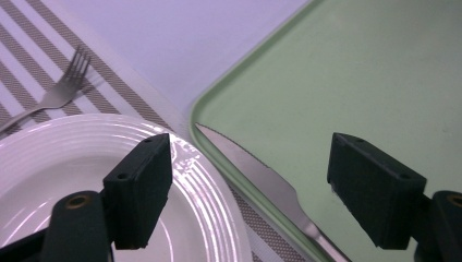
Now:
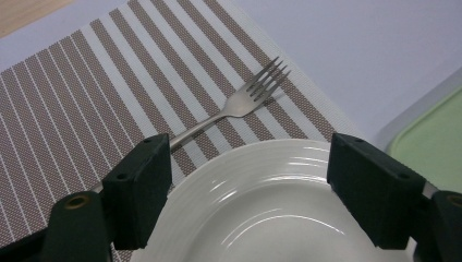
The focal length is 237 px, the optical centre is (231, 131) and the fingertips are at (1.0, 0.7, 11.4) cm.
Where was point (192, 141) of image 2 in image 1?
[6, 136]
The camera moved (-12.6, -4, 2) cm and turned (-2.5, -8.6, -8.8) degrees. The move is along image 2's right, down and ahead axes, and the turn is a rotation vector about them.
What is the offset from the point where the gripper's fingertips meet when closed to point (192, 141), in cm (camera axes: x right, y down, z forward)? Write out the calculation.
In image 1: (6, 136)
Lens distortion: small
Corrected for the turn = (6, 136) rotated by (2.5, 8.6, 8.8) degrees = (67, 98)
Parallax in x = 67 − 192 = -125 px
Pixels from centre = 67 − 231 = -164 px
Depth = (focal length × move right − pixels from centre × move ahead) / parallax = (237 × (-12.6) − (-164) × 2) / (-125) = (-2986.2 − (-328)) / (-125) = -2658.2 / (-125) = 21.3 cm
Right of the camera = (x − centre x) × depth / focal length = (192 − 231) × 21.3 / 237 = -3.5 cm
Down from the camera = (y − centre y) × depth / focal length = (141 − 131) × 21.3 / 237 = 0.9 cm
Offset = (right, down, depth) − fingertips = (-3.5, 0.9, 21.3) − (1.0, 0.7, 11.4) = (-4.5, 0.2, 9.9) cm
If I closed now, would that point be between the fingertips? no
